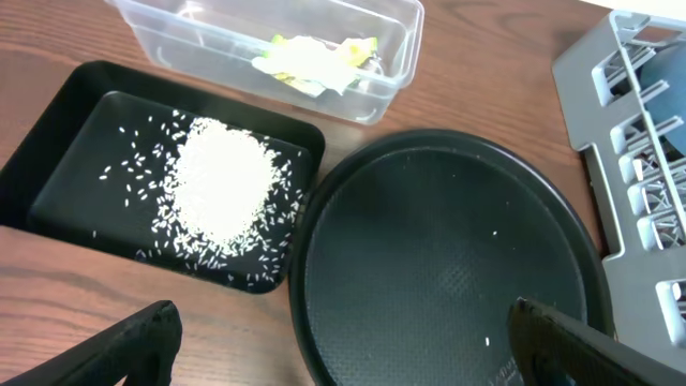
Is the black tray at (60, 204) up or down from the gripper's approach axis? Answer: down
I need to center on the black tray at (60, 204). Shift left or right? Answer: left
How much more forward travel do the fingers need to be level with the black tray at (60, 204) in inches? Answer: 9.2 in
